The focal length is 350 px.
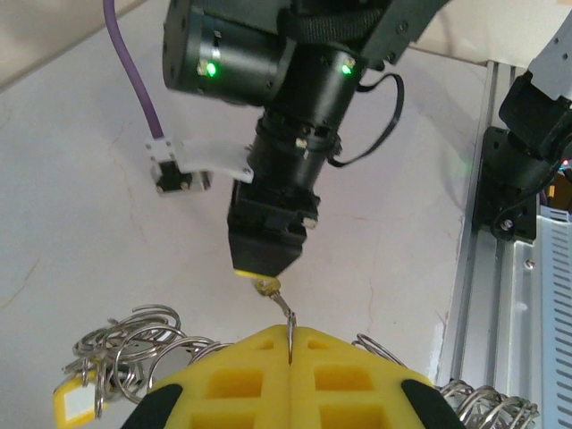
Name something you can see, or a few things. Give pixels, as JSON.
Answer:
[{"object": "bunched keys", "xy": [125, 349]}, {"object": "keyring", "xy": [289, 320]}]

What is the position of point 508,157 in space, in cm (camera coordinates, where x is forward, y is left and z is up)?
(42.3, -26.9, 6.8)

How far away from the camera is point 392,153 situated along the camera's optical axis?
495 mm

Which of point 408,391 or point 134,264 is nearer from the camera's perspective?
point 408,391

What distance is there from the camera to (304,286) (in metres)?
0.371

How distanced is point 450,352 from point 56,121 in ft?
1.941

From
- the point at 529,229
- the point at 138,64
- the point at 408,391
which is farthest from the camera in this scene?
the point at 138,64

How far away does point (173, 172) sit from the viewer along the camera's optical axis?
0.252 meters

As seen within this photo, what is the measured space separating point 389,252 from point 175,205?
260 millimetres

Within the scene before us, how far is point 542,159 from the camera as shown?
1.286 ft

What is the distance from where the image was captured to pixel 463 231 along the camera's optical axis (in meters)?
0.420

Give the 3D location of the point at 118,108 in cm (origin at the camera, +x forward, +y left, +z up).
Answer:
(53.5, 25.8, 16.2)

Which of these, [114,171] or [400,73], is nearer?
[114,171]

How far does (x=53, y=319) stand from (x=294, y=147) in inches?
11.67

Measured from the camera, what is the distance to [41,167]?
0.459 meters

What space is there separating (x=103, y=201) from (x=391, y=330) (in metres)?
0.363

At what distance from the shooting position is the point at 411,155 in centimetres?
49.4

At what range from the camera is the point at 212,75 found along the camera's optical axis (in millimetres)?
185
